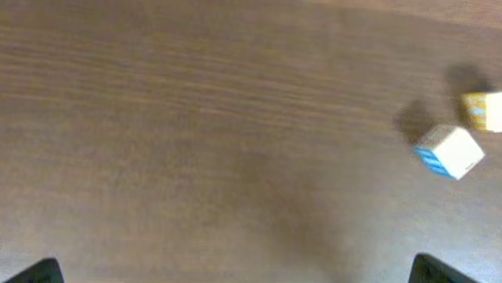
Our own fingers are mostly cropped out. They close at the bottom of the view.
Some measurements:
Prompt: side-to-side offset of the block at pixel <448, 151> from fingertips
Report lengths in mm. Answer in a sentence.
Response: Compared with the fingertips, the block at pixel <448, 151> sits off to the side by 168 millimeters to the right.

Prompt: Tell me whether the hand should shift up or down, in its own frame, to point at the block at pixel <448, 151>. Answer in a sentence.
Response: In the end effector's frame, pointing straight at the block at pixel <448, 151> requires the gripper to move down.

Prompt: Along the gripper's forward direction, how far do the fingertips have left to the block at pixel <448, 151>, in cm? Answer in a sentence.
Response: The axial distance from the jaws to the block at pixel <448, 151> is 20.2 centimeters.

